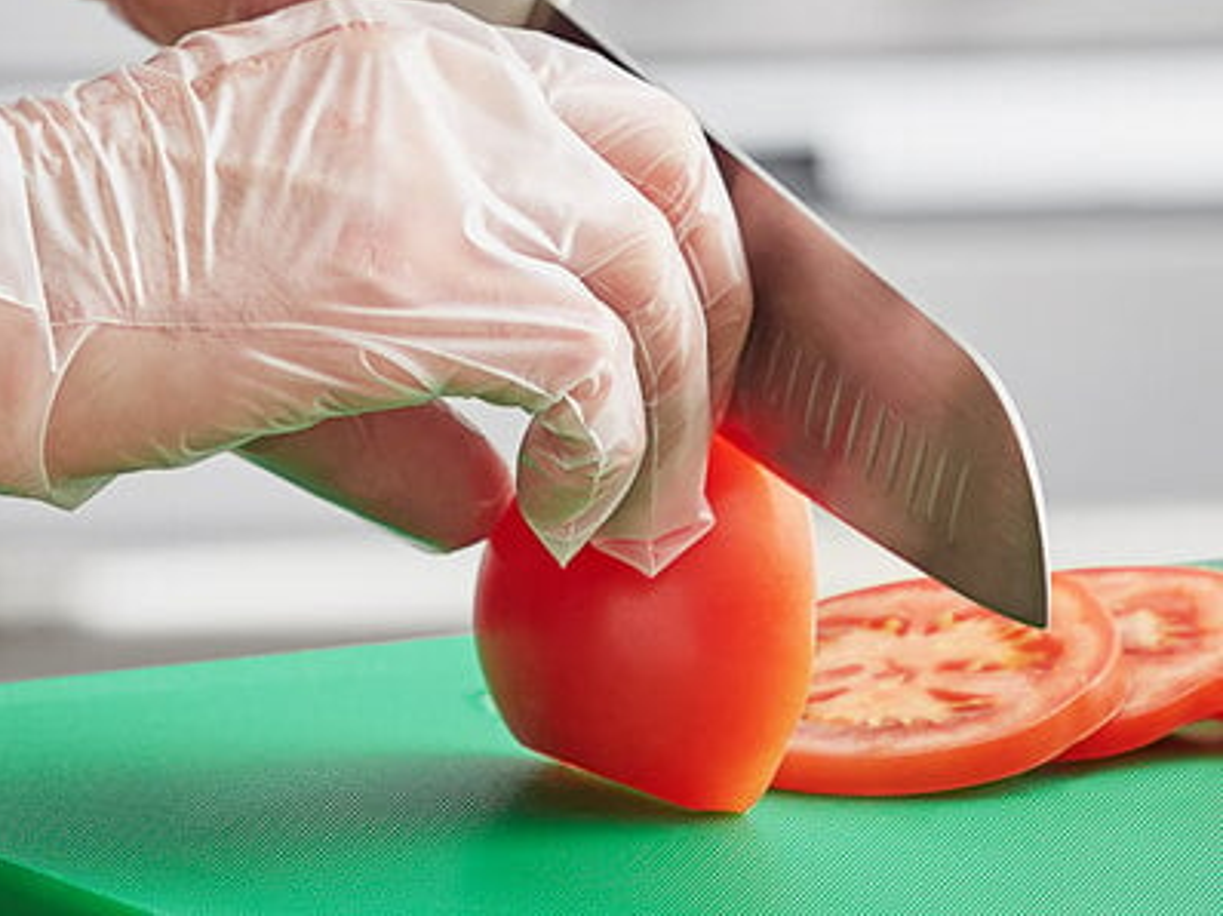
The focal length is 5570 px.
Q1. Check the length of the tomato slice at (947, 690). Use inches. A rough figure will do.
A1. I make the tomato slice at (947, 690) about 3 inches.

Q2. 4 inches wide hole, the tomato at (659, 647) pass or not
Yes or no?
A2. yes

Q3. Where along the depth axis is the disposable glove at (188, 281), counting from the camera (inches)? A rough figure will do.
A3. 43 inches.

